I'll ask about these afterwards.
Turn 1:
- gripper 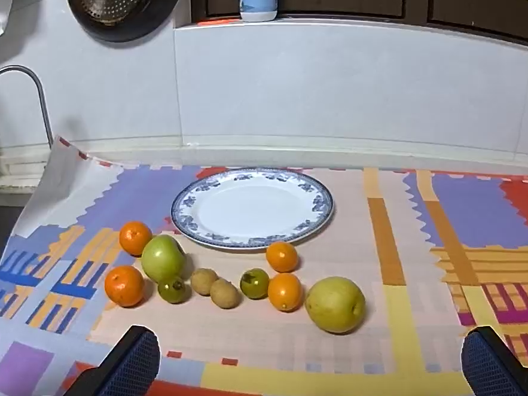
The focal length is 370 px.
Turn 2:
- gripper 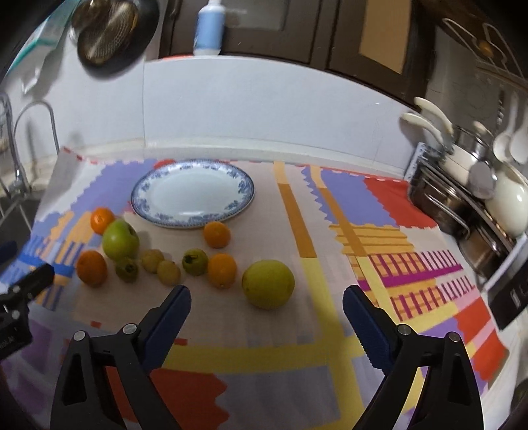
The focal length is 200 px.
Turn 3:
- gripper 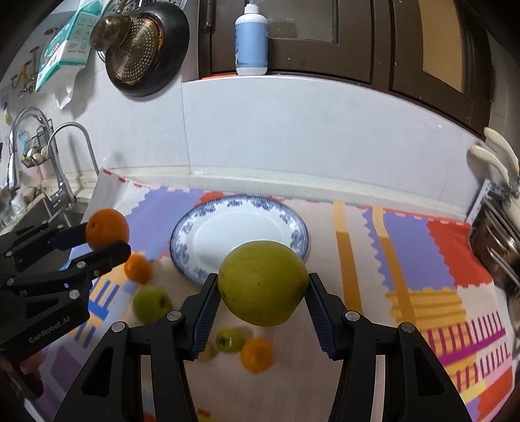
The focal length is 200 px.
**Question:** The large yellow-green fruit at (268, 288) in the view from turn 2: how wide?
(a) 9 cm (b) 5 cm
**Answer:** b

